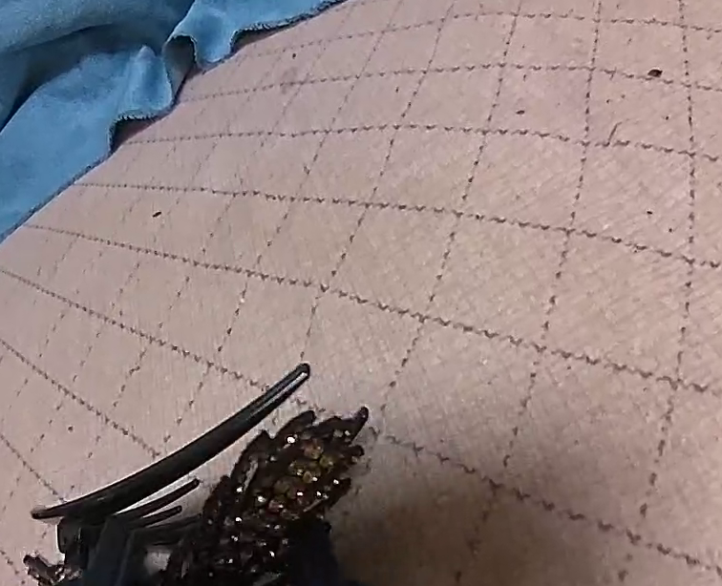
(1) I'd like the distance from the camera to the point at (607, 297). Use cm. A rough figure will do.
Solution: 14 cm
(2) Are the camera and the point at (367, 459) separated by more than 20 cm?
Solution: no
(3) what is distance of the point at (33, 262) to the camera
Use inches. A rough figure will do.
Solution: 11 in
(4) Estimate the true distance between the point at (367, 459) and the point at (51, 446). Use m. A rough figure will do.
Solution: 0.13 m
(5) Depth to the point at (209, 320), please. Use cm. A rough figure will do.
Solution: 20 cm
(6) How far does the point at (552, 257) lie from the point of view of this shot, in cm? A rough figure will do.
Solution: 15 cm
